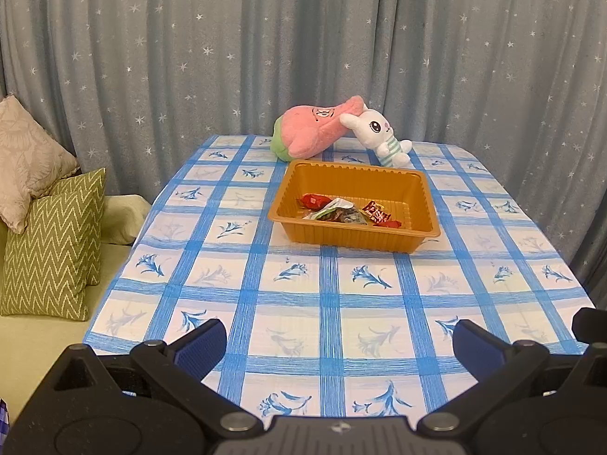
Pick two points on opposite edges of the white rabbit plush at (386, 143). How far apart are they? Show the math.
Physical size ≈ 16.2 cm
Opposite edges: (359, 115), (407, 164)
Size in pixels = sqrt((407 - 359)^2 + (164 - 115)^2) = 69 px
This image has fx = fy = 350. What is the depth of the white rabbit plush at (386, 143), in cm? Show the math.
Depth = focal length * physical size / size in pixels = 350 * 16.2 / 69 = 82.2 cm
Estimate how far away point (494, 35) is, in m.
0.87
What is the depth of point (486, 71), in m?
0.94
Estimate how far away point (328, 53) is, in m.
0.92
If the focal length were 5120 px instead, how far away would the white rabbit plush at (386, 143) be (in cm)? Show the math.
Depth = focal length * physical size / size in pixels = 5120 * 16.2 / 69 = 1202.1 cm
